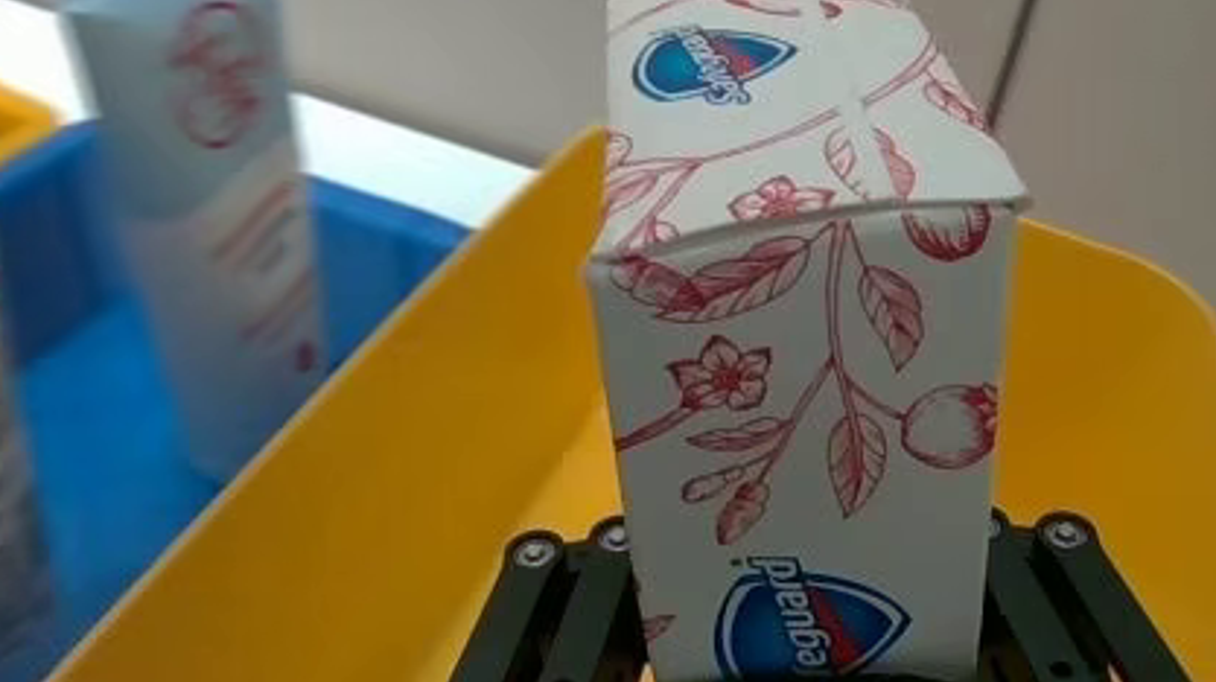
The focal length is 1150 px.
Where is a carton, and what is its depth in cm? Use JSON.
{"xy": [794, 316], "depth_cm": 9.9}
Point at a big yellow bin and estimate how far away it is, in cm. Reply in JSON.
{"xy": [345, 578], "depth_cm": 26.1}
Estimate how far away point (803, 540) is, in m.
0.115
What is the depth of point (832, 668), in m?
0.126
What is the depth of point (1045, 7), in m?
0.431
